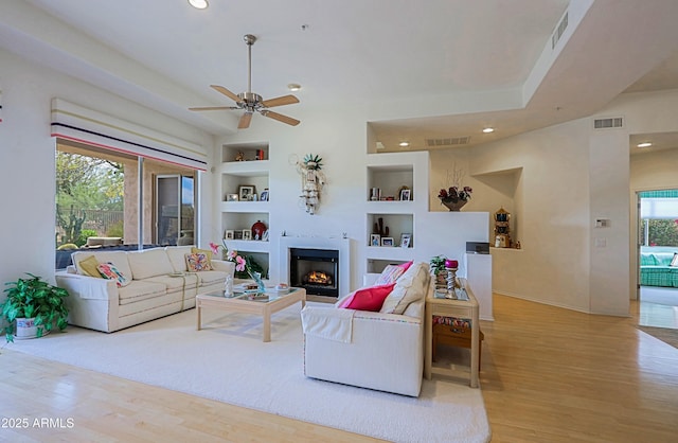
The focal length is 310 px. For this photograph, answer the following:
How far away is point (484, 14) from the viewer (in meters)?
3.12

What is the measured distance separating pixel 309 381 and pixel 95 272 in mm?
3253

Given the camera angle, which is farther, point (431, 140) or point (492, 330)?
point (431, 140)

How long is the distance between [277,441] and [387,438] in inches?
27.2

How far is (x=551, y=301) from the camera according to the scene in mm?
5473

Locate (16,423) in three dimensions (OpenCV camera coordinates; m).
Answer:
(-2.15, 1.34, 2.08)

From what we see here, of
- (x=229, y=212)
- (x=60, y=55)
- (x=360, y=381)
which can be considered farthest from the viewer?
(x=229, y=212)

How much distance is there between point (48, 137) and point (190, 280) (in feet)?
8.42

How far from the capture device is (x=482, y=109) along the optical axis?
4.91 meters

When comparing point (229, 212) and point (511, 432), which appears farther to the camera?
point (229, 212)

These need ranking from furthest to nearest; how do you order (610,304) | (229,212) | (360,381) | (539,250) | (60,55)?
(229,212) → (539,250) → (610,304) → (60,55) → (360,381)

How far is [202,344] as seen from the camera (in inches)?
134

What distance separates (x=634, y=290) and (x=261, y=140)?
777cm

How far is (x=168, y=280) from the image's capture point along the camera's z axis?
15.2 feet

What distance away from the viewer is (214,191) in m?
6.71

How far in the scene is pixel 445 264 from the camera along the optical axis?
10.6 ft

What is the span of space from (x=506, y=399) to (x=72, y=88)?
6042 millimetres

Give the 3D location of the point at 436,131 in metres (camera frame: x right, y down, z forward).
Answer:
(1.88, -1.71, 6.00)

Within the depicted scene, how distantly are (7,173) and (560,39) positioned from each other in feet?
20.2

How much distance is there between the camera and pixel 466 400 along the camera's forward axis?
2.39 metres

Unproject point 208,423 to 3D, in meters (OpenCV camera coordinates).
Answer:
(-0.88, 1.36, 2.11)

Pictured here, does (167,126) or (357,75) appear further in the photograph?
(167,126)

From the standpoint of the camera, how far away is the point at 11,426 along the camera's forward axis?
80.9 inches
